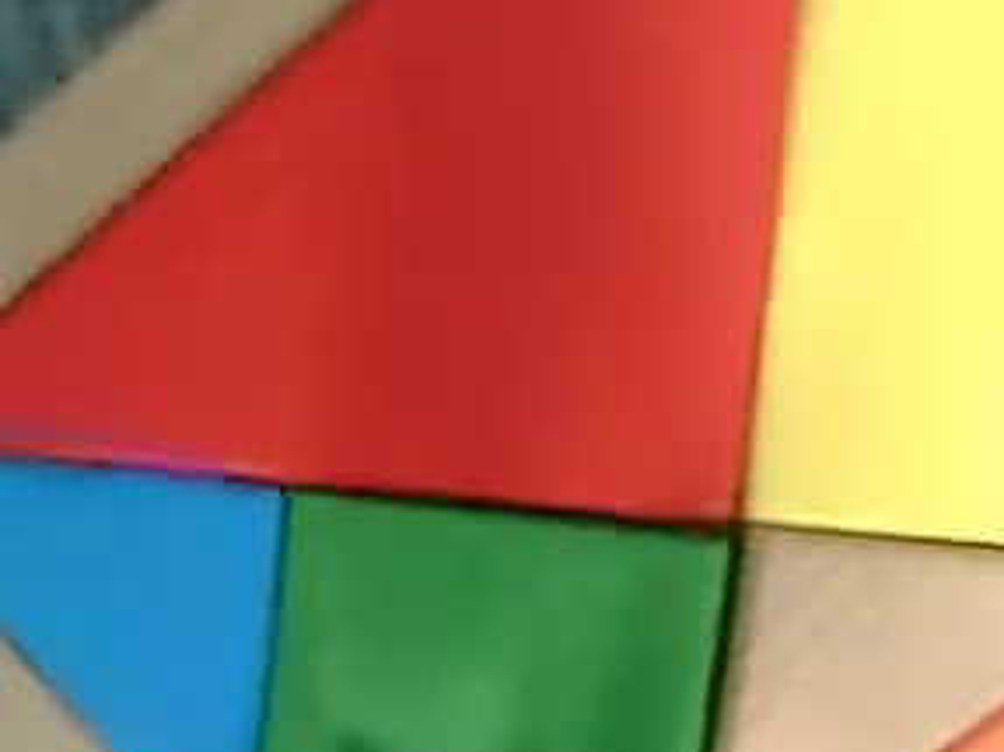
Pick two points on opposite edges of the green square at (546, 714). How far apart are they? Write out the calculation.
Real size ≈ 3.6 cm
Edges: (270, 685), (705, 732)
Apparent size = √((705 − 270)² + (732 − 685)²) = 438 px
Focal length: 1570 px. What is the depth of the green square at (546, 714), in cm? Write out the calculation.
Distance = focal length × real size ÷ apparent size = 1570 × 3.6 ÷ 438 = 12.9 cm
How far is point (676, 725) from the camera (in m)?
0.13
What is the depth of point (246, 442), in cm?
12.5
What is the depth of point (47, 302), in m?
0.12
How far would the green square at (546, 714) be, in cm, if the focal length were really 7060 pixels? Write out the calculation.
Distance = focal length × real size ÷ apparent size = 7060 × 3.6 ÷ 438 = 58.0 cm
